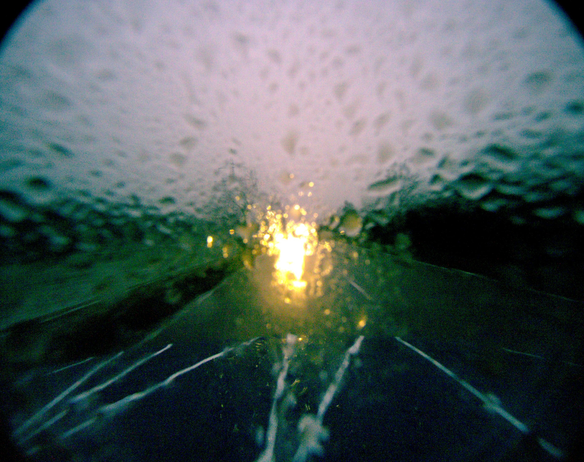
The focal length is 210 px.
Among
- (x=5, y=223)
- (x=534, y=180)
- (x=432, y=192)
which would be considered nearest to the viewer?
(x=534, y=180)

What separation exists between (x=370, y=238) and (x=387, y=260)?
60.1 ft

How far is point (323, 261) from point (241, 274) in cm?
470

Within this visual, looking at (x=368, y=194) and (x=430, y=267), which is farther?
(x=368, y=194)

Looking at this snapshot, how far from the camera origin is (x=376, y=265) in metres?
9.48

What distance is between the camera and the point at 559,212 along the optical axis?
840 centimetres

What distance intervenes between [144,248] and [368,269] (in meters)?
79.7

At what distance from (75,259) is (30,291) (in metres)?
35.1

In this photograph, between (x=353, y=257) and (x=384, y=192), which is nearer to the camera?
(x=353, y=257)

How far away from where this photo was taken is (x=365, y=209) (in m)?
33.9

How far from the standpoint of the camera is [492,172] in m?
11.4

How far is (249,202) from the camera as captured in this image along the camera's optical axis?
27.1 m

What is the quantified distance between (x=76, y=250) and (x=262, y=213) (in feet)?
148

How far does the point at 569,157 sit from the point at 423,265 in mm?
9521

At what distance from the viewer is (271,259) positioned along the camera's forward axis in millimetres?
12415

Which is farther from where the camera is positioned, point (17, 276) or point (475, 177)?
point (17, 276)

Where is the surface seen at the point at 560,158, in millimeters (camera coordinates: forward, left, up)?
(9897, -12882, 3622)

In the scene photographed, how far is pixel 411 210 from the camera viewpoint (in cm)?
1889

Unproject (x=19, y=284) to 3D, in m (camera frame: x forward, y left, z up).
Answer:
(20.03, 26.77, -4.96)

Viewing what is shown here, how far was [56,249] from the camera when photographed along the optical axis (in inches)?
1795

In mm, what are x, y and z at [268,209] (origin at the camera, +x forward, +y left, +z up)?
(54818, 6735, 6475)

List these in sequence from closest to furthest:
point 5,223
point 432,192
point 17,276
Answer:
point 432,192 → point 17,276 → point 5,223

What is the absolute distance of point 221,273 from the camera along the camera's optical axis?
817 centimetres
